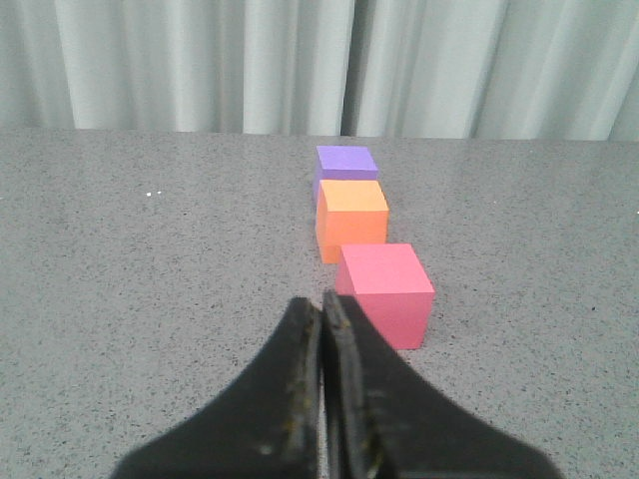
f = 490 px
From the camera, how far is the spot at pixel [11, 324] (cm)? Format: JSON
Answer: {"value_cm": 37.9}
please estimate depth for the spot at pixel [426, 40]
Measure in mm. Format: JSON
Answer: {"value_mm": 727}
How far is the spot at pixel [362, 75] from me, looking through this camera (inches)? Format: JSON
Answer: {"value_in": 28.6}
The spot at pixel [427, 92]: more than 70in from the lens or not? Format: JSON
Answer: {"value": false}
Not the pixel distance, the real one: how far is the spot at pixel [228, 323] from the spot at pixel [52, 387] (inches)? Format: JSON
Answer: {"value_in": 5.0}
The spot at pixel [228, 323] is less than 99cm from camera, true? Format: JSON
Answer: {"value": true}
